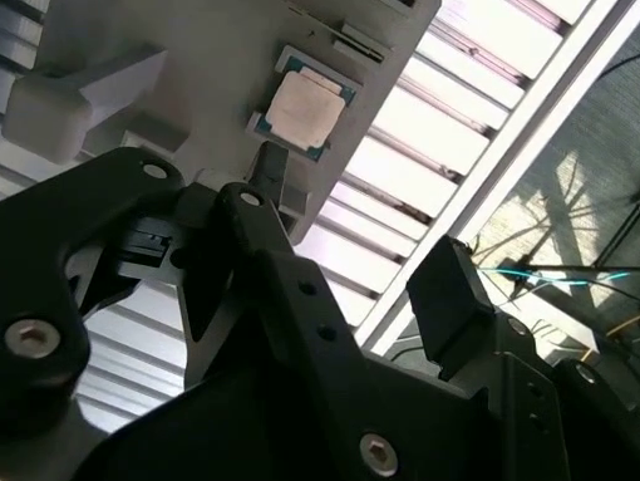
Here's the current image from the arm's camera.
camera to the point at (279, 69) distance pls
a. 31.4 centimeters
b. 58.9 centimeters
a

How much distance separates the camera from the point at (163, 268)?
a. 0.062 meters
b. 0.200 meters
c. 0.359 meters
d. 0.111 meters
d

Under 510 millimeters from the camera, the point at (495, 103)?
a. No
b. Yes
b

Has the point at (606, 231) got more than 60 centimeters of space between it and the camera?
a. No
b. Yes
b

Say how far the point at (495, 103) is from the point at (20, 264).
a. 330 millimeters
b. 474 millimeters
a

